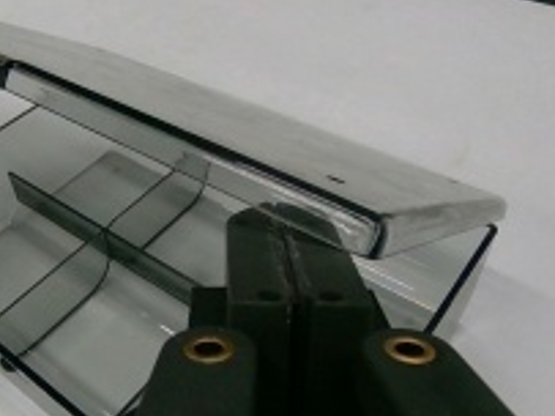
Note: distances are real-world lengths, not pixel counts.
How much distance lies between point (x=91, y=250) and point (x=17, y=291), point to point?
1.6in

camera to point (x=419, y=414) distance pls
2.4in

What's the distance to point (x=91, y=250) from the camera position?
8.6in

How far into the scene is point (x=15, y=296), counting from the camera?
8.9in

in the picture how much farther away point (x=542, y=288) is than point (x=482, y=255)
1.8in

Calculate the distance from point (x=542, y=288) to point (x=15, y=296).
8.0in

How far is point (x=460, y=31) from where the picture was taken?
14.5in

